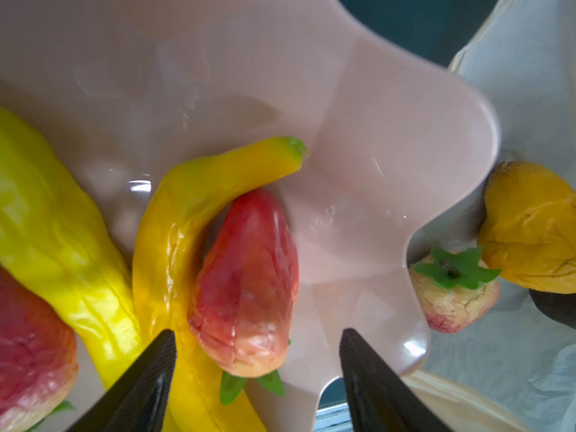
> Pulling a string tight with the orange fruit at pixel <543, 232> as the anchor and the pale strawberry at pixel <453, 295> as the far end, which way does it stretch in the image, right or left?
Left.
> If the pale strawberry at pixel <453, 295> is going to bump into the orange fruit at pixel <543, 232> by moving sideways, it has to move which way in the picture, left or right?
Right.
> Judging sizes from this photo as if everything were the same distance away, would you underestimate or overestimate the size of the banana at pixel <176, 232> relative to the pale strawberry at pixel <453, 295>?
Overestimate.
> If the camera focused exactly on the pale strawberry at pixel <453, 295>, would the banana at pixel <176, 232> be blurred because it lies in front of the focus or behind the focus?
In front of the focus.
